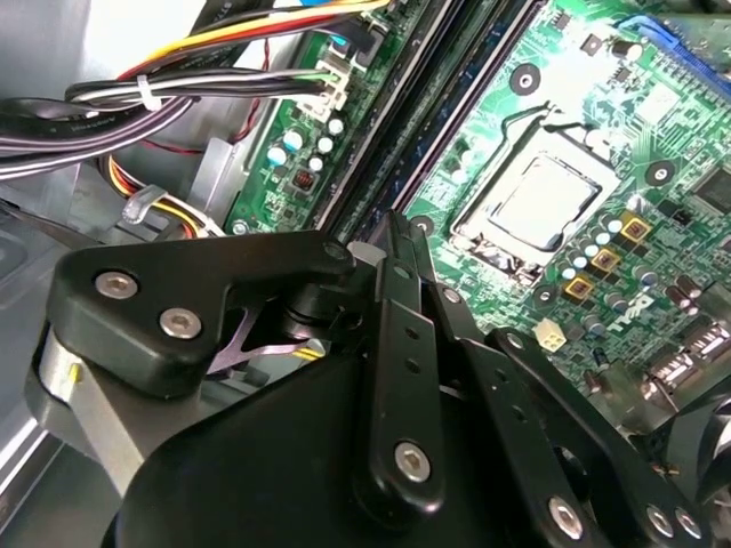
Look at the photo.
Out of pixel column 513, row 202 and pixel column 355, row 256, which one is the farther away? I think pixel column 513, row 202.
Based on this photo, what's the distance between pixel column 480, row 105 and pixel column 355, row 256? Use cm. Looks like 9.6 centimeters.
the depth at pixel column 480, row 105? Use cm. I'd estimate 18.4 centimeters.
